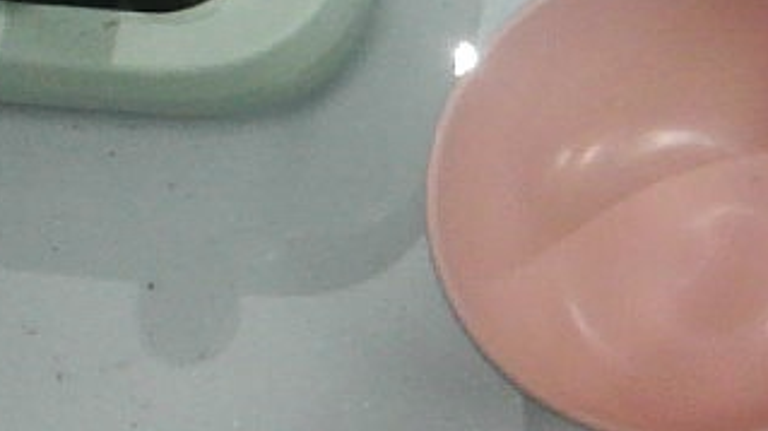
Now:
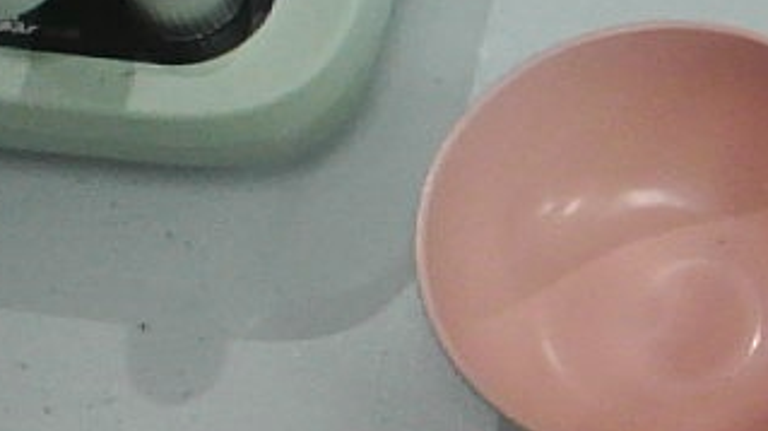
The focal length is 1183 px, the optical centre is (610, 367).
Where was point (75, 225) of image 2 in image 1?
[74, 176]
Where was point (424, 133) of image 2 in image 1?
[434, 63]
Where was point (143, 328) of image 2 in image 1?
[151, 287]
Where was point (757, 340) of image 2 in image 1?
out of view
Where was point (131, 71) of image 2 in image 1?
[114, 21]
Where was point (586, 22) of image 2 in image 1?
out of view
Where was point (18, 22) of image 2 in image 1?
out of view
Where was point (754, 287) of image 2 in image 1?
out of view
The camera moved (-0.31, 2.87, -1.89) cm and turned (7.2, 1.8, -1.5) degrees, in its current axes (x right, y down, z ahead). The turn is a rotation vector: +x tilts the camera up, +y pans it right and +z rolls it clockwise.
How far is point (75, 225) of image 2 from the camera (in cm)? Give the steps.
In image 1: (74, 176)
Lens distortion: small
With the camera's turn undone = (74, 176) rotated by (-7.2, -1.8, 1.5) degrees = (39, 310)
Disparity in y = 310 - 225 = 85 px
Pixels from centre = 310 - 367 = -57 px
Depth = (focal length × move down - pixels from centre × move ahead) / disparity = (1183 × 2.87 - (-57) × (-1.89)) / 85 = (3395.21 - 107.73) / 85 = 3287.48 / 85 = 38.7 cm
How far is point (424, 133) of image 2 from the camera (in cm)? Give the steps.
In image 1: (434, 63)
Lens distortion: small
With the camera's turn undone = (434, 63) rotated by (-7.2, -1.8, 1.5) degrees = (406, 211)
Disparity in y = 211 - 133 = 78 px
Pixels from centre = 211 - 367 = -156 px
Depth = (focal length × move down - pixels from centre × move ahead) / disparity = (1183 × 2.87 - (-156) × (-1.89)) / 78 = (3395.21 - 294.84) / 78 = 3100.37 / 78 = 39.7 cm
